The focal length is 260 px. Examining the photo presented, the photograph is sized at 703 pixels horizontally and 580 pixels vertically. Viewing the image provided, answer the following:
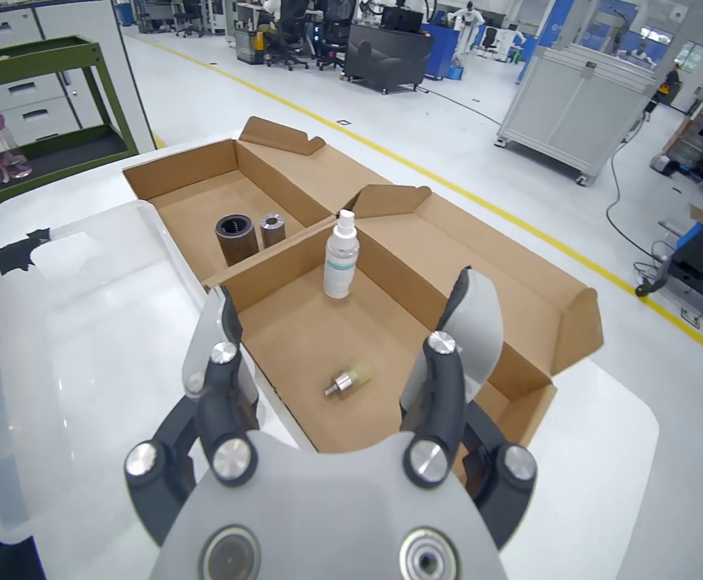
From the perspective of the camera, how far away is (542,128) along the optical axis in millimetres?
2300

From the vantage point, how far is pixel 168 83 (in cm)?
278.7

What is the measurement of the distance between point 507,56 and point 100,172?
8.195 m

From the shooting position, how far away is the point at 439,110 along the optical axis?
317.4cm

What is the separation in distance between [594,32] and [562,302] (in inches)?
123.31

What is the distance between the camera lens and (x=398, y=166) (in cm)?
201.0

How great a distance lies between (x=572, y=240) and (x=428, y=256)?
6.280 feet

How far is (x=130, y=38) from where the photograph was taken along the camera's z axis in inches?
159.62

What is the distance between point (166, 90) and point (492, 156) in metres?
3.368

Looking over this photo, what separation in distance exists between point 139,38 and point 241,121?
4309 mm

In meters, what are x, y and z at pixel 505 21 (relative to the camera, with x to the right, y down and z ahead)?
(3.506, -5.483, 4.967)

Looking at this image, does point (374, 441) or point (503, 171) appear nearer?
point (374, 441)

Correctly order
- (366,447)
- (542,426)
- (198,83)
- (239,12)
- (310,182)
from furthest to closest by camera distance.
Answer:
1. (239,12)
2. (198,83)
3. (310,182)
4. (542,426)
5. (366,447)

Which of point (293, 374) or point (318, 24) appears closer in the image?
point (293, 374)

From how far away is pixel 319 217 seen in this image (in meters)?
0.428

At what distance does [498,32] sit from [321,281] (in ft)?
25.555

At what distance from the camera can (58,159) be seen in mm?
880

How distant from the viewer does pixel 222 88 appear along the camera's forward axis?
2790 millimetres

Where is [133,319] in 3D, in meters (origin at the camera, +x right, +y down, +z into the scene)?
(-0.273, 0.051, 0.340)

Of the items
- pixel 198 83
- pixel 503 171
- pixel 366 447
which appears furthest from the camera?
pixel 198 83

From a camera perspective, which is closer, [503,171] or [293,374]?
[293,374]

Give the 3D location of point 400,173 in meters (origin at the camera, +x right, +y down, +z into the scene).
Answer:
(0.444, -0.798, 1.928)

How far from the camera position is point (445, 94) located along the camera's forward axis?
3.775 meters
